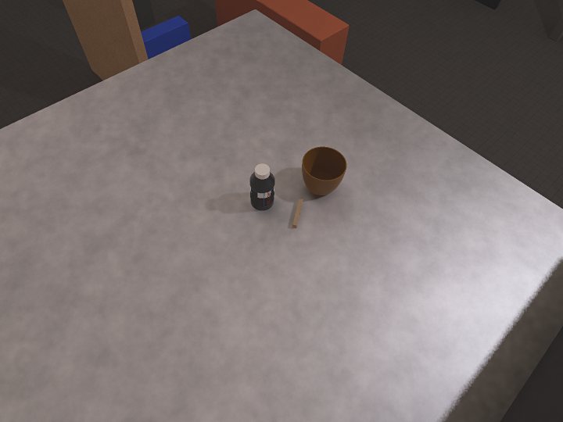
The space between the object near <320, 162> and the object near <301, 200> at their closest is 2.9 cm.
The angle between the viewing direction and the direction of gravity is 34 degrees.
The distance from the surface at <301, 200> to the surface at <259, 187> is 11.5 cm.
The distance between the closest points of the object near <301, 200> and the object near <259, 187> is 5.3 cm.
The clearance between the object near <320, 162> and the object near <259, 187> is 6.9 cm.
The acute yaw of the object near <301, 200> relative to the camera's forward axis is 9 degrees.
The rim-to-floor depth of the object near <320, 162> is 6.9 cm.
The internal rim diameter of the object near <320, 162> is 9.2 cm.
